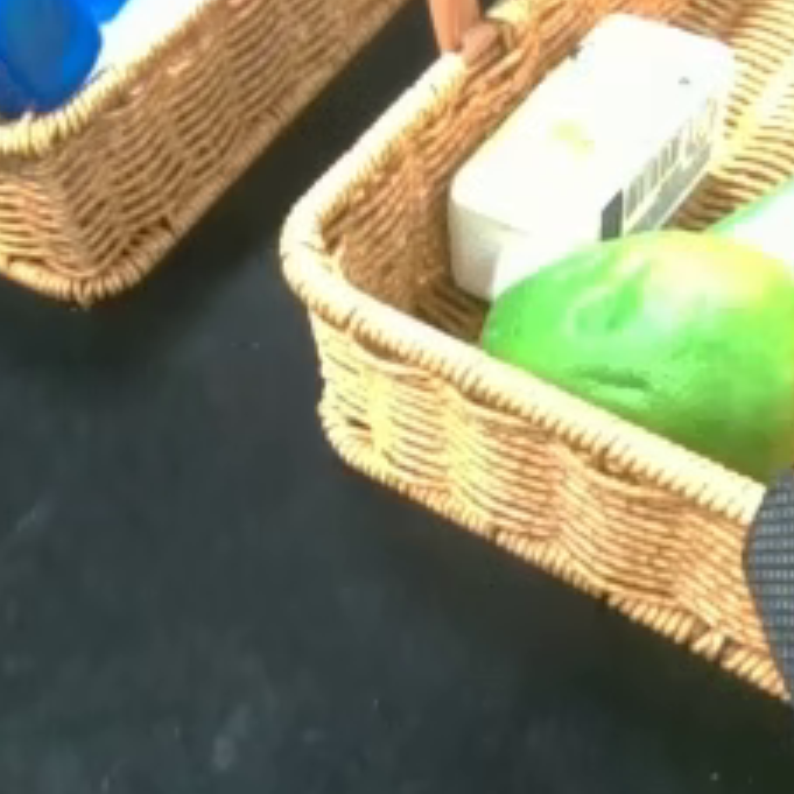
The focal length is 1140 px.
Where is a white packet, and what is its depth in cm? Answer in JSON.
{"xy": [592, 141], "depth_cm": 29.7}
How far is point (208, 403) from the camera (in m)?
0.339
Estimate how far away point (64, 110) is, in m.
0.319
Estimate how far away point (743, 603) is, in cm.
24.7
